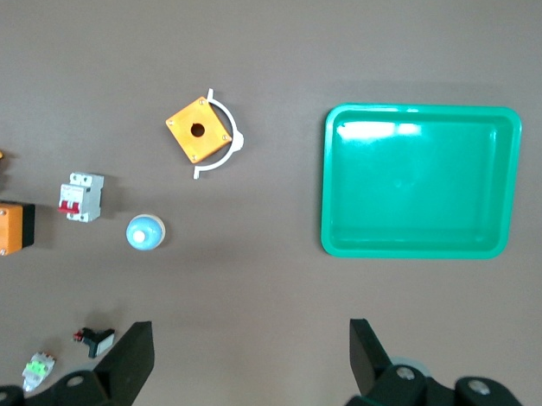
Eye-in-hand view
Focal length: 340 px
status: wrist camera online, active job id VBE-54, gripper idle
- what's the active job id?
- the active job id is VBE-54.
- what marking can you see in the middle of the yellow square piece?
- there's a dark round spot in the middle of it.
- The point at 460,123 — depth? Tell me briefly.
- About 578 millimetres from the camera.
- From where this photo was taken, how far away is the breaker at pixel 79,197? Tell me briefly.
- Close to 532 millimetres.
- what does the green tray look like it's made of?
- shiny plastic
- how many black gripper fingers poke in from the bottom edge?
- two of them
